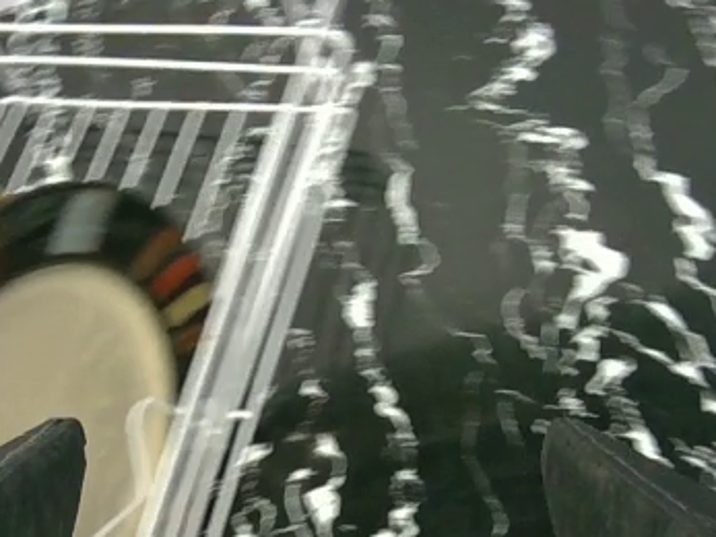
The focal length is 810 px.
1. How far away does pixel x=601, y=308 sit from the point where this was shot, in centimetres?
41.5 centimetres
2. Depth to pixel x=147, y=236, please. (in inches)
13.3 inches
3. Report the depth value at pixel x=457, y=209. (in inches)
18.2 inches
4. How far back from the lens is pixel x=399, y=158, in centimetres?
49.0 centimetres
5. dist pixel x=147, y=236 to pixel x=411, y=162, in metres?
0.196 metres
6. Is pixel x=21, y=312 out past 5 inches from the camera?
yes
